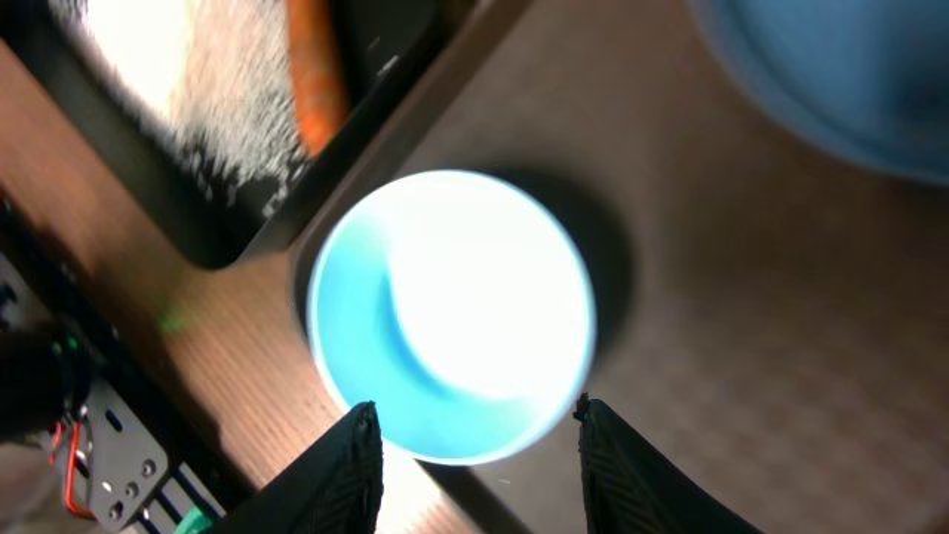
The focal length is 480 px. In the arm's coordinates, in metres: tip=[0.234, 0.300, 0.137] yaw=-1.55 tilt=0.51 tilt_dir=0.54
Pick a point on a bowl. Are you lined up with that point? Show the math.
Bowl: at (452, 310)
Spot straight below the gripper: (549, 343)
Error right in the picture ≈ -0.048 m
Error up in the picture ≈ 0.014 m
Picture right, in the arm's axes = (cos(yaw), sin(yaw)) = (cos(-1.55), sin(-1.55)) = (0.021, -1.000)
Picture up, in the arm's axes = (-sin(yaw), cos(yaw)) = (1.000, 0.021)
Move = error right · picture right + error up · picture up = -0.048 · (0.021, -1.000) + 0.014 · (1.000, 0.021) = (0.013, 0.048) m
New position = tip + move = (0.234, 0.300) + (0.013, 0.048) = (0.247, 0.348) m
Length of the move = √(0.013² + 0.048²) = 0.050 m
Lined up (within 0.02 m)? 0.050 ≥ 0.02, so no
